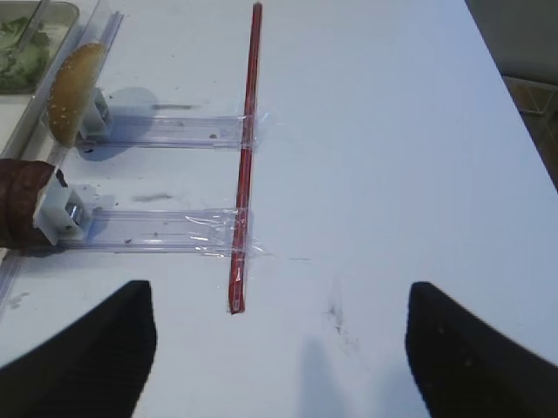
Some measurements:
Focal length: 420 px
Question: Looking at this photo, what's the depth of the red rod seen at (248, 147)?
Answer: 39.3 cm

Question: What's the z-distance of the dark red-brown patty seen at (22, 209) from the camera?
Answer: 28.4 cm

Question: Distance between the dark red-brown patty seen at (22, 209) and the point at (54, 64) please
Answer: 20.5 cm

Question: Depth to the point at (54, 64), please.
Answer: 42.5 cm

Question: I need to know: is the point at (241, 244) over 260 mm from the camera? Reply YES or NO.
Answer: YES

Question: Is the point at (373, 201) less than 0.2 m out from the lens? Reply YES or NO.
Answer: NO

